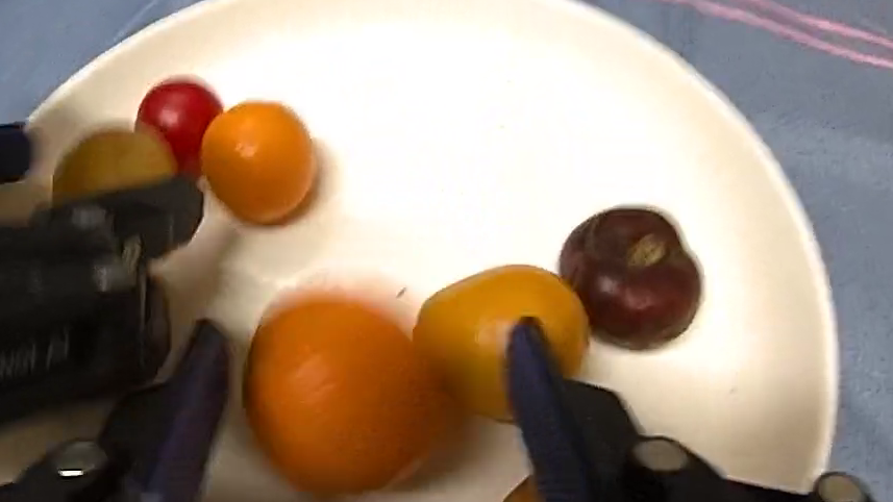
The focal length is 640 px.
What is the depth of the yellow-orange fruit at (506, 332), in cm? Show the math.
True size ≈ 3.5 cm
Edge pixels: (446, 375), (571, 288)
Size in the image = √((571 − 446)² + (375 − 288)²) = 152 px
Depth = focal length × true size / size in the image = 640 × 3.5 / 152 = 14.7 cm
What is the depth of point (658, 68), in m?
0.191
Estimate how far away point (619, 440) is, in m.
0.076
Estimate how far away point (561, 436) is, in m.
0.079
